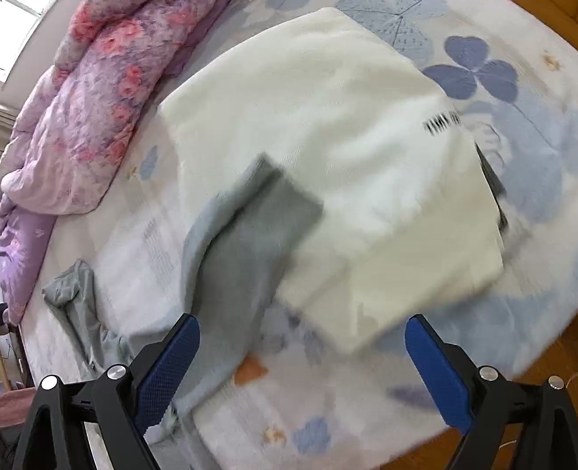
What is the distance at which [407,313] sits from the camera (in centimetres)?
21.4

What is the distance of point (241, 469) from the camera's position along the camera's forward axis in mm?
328

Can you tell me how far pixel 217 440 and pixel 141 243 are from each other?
383mm

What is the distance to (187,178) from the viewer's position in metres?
0.266

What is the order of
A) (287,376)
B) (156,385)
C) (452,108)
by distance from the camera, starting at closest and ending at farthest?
1. (156,385)
2. (452,108)
3. (287,376)

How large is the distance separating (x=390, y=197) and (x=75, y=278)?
71.6 centimetres

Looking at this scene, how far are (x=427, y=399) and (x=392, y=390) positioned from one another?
0.159 feet

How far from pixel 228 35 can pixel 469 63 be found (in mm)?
479

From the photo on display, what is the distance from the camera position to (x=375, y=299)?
0.218 metres

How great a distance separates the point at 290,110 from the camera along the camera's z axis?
23.8 centimetres

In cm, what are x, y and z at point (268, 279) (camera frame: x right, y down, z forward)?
(-1.9, 3.9, 23.9)

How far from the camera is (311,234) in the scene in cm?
22.9

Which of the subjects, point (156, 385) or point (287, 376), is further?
point (287, 376)

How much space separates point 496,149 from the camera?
0.814ft

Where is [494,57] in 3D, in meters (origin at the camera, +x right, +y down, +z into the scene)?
(0.288, -0.260, 0.241)

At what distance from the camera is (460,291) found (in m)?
0.208

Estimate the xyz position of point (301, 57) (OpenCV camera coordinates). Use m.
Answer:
(0.010, -0.180, 0.235)

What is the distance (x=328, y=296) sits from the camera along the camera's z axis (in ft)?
0.746

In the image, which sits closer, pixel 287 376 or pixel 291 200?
pixel 291 200

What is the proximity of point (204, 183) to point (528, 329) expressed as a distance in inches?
16.33

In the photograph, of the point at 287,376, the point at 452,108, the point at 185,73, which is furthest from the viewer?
the point at 185,73

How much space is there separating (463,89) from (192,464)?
73.8cm

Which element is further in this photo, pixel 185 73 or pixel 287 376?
pixel 185 73
